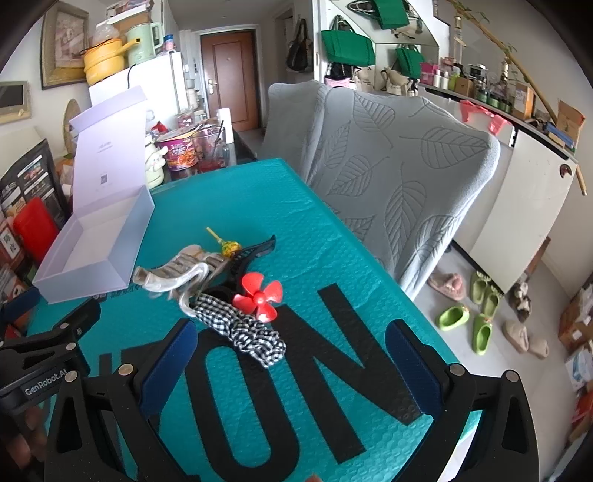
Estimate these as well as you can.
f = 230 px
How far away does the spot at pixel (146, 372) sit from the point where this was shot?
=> About 61 millimetres
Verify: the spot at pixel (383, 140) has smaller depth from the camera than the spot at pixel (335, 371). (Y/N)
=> N
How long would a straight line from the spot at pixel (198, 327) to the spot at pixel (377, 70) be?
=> About 2428 millimetres
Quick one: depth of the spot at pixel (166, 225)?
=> About 355 millimetres
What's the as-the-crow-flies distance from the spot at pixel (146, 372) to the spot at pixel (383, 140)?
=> About 503 millimetres
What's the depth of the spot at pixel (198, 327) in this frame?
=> About 221 millimetres
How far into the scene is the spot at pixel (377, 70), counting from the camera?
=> About 1545 millimetres
